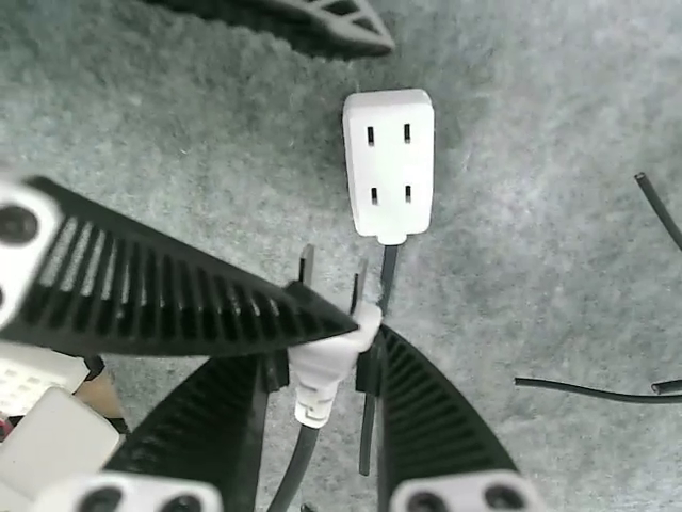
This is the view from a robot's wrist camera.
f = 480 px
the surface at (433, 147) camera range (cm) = 16.1
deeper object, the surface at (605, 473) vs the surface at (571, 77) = surface at (605, 473)
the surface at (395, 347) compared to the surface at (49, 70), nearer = surface at (395, 347)
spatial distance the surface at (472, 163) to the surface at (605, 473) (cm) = 19.3
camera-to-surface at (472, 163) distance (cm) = 18.0
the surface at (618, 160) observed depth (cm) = 17.7
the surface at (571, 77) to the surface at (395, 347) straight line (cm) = 11.7
